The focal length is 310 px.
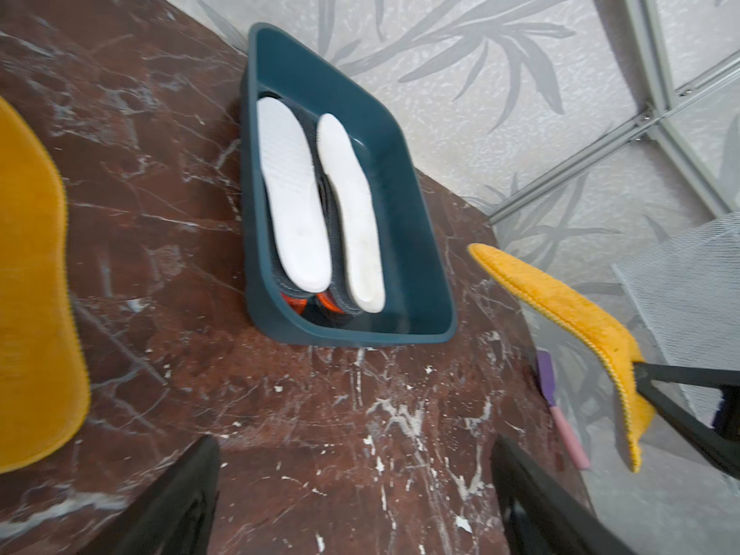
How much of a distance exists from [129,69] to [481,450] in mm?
568

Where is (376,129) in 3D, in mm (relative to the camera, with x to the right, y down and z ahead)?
(10, -217, 485)

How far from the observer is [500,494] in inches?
3.54

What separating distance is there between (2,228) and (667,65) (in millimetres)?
881

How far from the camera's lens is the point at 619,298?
659mm

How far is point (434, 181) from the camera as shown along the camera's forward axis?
2.264ft

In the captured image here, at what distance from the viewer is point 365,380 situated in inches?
13.19

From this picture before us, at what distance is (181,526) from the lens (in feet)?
0.25

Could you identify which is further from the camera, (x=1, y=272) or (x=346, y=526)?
(x=346, y=526)

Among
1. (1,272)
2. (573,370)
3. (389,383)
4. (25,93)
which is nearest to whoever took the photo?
(1,272)

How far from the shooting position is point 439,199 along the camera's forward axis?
66.4 cm

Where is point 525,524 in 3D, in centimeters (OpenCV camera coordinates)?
(4.0, 5.9, 8.1)

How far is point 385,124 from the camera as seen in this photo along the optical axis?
1.574 ft

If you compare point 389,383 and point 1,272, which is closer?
point 1,272

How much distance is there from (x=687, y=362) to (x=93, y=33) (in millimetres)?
886

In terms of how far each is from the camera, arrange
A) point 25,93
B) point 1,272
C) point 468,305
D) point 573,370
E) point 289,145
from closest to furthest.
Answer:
point 1,272 < point 25,93 < point 289,145 < point 468,305 < point 573,370

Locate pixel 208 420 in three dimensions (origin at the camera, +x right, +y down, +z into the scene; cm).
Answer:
(-11.6, 9.6, 22.0)

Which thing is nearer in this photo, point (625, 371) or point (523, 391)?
point (625, 371)

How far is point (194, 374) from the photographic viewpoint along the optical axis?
22.5 centimetres

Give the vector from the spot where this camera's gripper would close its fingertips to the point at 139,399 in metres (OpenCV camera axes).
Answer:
(-0.147, 0.025, 0.102)

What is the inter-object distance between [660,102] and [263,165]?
2.534ft

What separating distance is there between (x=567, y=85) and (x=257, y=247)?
0.67 metres

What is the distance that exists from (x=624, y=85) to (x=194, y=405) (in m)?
0.85

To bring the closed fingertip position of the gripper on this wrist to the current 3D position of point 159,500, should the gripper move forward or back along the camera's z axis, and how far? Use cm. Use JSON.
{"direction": "back", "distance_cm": 2.8}

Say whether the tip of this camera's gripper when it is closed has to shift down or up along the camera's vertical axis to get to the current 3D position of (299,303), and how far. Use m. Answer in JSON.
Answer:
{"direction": "up", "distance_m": 0.027}

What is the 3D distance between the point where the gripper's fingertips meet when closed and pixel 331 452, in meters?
0.20

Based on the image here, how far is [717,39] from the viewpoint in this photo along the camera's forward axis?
556 mm
